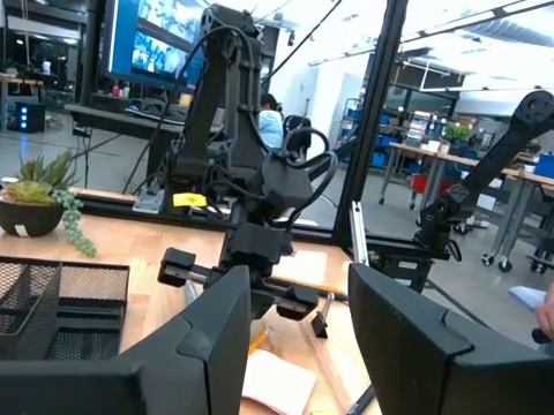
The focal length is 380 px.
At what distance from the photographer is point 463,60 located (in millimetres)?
4414

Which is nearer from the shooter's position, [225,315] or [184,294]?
[225,315]

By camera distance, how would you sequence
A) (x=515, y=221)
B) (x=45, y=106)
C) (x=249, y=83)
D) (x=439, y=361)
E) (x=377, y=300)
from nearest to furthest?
(x=439, y=361) < (x=377, y=300) < (x=249, y=83) < (x=515, y=221) < (x=45, y=106)

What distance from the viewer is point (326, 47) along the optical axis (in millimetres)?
4553

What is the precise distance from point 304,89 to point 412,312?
486.7 centimetres

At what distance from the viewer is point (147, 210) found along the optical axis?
74.1 centimetres

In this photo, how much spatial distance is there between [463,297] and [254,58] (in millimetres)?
2591

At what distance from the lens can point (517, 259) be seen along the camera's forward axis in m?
3.747

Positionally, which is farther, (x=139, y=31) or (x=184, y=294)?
(x=139, y=31)

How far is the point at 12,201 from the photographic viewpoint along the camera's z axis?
20.85 inches

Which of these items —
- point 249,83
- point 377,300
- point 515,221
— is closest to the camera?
point 377,300

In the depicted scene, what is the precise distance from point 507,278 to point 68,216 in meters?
3.463

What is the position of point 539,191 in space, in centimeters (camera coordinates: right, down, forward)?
(236.9, -14.0, 346.3)

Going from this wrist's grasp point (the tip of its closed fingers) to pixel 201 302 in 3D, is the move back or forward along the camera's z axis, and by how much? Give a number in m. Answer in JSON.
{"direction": "back", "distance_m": 0.030}

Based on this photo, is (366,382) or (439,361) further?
(366,382)

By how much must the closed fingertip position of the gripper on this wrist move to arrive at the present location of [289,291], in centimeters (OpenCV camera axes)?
(0.8, 7.6, 32.4)

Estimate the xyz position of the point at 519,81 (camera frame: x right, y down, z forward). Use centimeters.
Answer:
(266.9, -139.1, 422.4)

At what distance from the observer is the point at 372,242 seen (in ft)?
2.738

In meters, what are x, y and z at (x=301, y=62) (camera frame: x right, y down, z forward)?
(0.301, -1.789, 4.662)

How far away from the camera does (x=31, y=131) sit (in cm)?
420.1

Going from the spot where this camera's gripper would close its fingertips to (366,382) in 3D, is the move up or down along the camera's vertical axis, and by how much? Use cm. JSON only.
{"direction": "down", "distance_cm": 16.2}

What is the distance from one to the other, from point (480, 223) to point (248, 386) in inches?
163.57

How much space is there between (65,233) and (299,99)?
14.410ft

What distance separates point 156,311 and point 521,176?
3451 mm

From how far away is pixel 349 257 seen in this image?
2.501ft

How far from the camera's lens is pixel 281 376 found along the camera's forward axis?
0.367 metres

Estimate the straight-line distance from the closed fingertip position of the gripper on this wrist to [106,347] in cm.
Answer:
28.5
